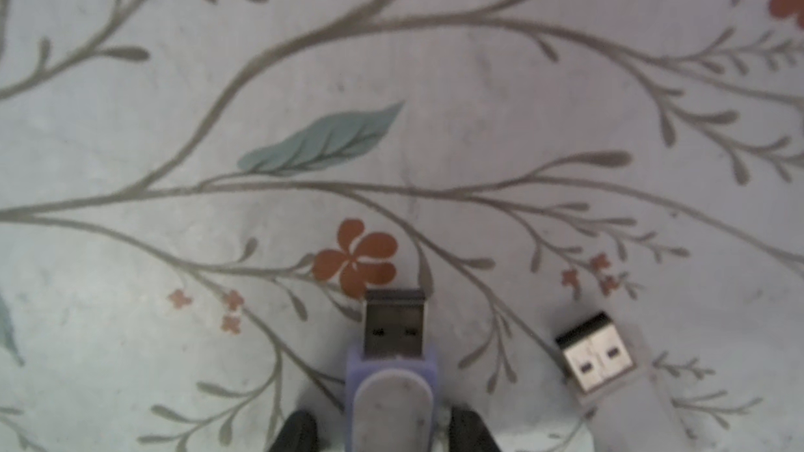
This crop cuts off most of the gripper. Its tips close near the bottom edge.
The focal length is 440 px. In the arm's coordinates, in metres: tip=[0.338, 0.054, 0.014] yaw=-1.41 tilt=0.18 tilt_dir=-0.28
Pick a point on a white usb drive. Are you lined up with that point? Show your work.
White usb drive: at (616, 385)
Spot straight below the gripper: (386, 438)
Offset right in the picture ≈ 0.047 m
Offset up in the picture ≈ 0.015 m
Picture right, in the arm's axes = (cos(yaw), sin(yaw)) = (cos(-1.41), sin(-1.41)) = (0.160, -0.987)
Picture up, in the arm's axes = (-sin(yaw), cos(yaw)) = (0.987, 0.160)
Move = offset right * picture right + offset up * picture up = 0.047 * (0.160, -0.987) + 0.015 * (0.987, 0.160) = (0.022, -0.044) m
Goal = tip + move = (0.338, 0.054) + (0.022, -0.044) = (0.360, 0.010) m
Distance to move = sqrt(0.022^2 + (-0.044)^2) = 0.049 m
Lined up (within 0.02 m)? 0.049 >= 0.02, so no
